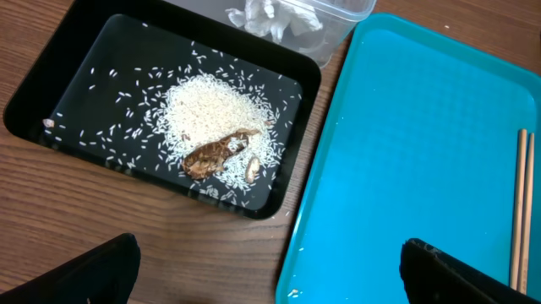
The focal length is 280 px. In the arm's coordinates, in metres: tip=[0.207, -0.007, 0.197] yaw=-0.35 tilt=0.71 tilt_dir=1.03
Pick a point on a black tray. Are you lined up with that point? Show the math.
Black tray: at (122, 35)
Where the gripper would land, going straight down: (238, 228)
Offset right in the picture: about -0.142 m
Offset up in the picture: about 0.215 m
Picture right, in the arm's axes = (cos(yaw), sin(yaw)) = (cos(-0.35), sin(-0.35)) = (0.939, -0.343)
Picture up, in the arm's axes = (-sin(yaw), cos(yaw)) = (0.343, 0.939)
Move = offset right * picture right + offset up * picture up = -0.142 * (0.939, -0.343) + 0.215 * (0.343, 0.939) = (-0.060, 0.251) m
Goal = tip + move = (0.207, -0.007) + (-0.060, 0.251) = (0.147, 0.244) m
Length of the move = sqrt((-0.060)^2 + 0.251^2) = 0.258 m
Lined up (within 0.02 m)? 0.258 >= 0.02, so no
